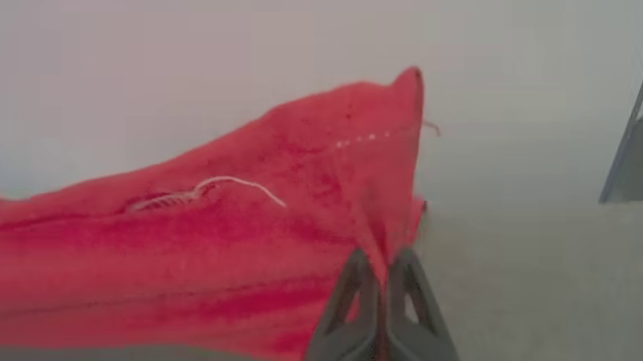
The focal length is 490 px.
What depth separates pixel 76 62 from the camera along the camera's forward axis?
1.198 feet

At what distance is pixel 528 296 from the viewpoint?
238 mm

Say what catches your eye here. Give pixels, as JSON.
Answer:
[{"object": "loose white thread", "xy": [241, 181]}, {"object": "garment", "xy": [142, 255]}]

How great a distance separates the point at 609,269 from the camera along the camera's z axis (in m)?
0.244

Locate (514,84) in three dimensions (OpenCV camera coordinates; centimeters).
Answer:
(14.8, -7.4, 35.9)

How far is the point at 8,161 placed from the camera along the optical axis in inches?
17.59

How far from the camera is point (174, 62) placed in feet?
1.187

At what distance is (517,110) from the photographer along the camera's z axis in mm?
378

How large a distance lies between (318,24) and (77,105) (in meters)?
0.204

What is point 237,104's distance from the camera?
1.269 ft

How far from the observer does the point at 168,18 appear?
1.100 feet

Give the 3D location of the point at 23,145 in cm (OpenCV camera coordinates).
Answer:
(-25.0, -3.0, 43.1)

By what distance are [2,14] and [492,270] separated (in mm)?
354

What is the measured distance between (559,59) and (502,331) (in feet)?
0.717

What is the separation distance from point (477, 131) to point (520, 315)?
20.0cm
